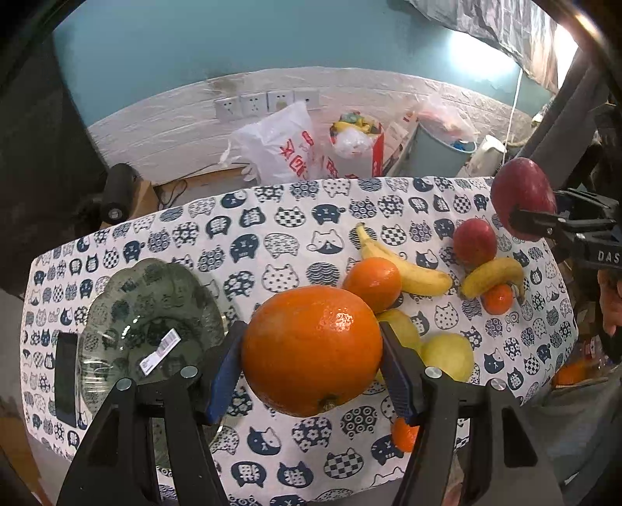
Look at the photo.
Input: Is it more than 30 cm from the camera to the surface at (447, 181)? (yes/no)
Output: Yes
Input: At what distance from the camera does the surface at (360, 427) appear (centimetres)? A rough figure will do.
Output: 20 cm
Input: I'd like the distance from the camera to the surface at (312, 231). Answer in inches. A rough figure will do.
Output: 12 in
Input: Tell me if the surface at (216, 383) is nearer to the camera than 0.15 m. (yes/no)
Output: Yes
